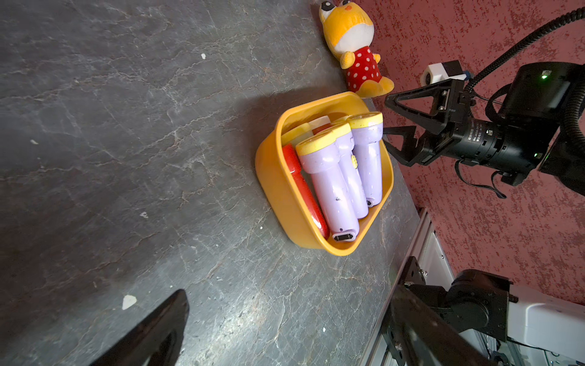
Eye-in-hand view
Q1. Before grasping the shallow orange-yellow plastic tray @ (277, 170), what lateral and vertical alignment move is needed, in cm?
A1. 1.3 to the left, 0.3 up

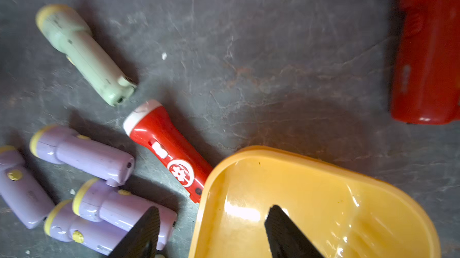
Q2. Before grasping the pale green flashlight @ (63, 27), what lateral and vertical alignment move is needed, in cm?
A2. 16.7 to the left, 8.9 up

